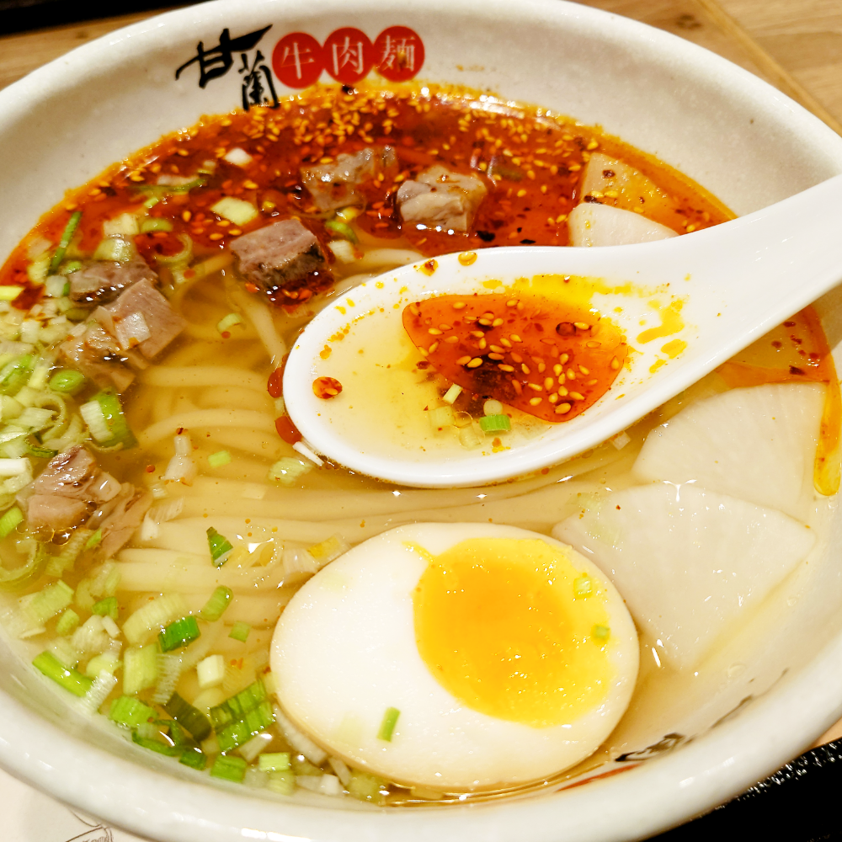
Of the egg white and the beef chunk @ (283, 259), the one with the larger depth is the beef chunk.
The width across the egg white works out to 40 millimeters.
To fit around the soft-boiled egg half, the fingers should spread 40 millimeters.
